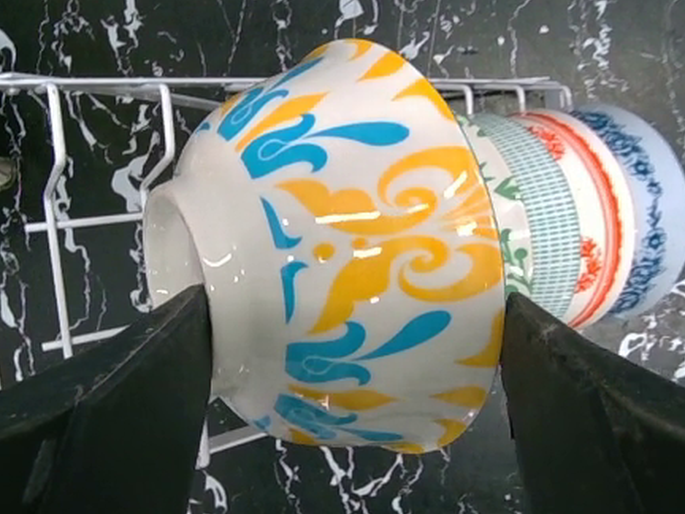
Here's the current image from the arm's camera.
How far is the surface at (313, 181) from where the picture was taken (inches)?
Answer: 5.3in
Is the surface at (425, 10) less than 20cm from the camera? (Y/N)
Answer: N
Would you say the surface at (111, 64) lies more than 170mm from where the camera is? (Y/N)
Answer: Y
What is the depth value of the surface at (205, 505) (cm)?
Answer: 45.0cm
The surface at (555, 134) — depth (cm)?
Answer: 27.2cm
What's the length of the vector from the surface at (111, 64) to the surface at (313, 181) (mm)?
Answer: 333mm
